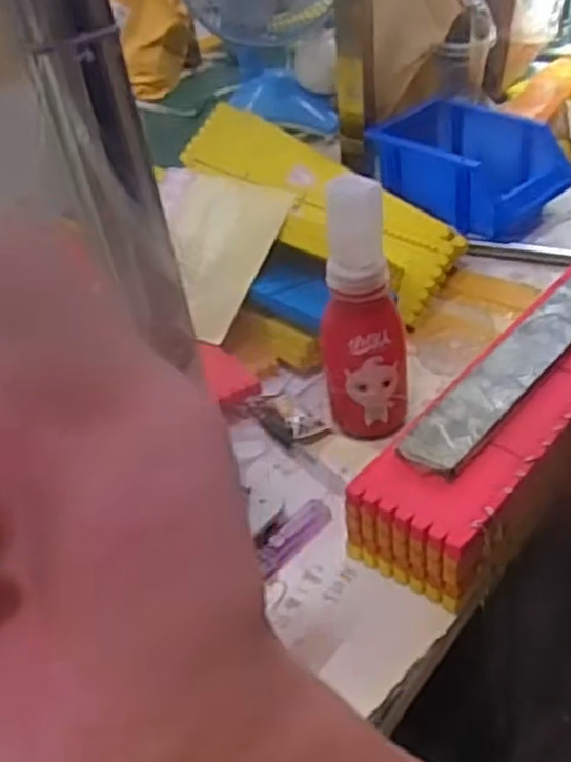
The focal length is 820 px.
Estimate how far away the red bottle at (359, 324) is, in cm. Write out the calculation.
Edge pixels: (349, 173), (370, 440)
True size ≈ 18.3 cm
Size in the image = √((370 - 349)² + (440 - 173)²) = 268 px
Depth = focal length · true size / size in the image = 820 · 18.3 / 268 = 56.0 cm
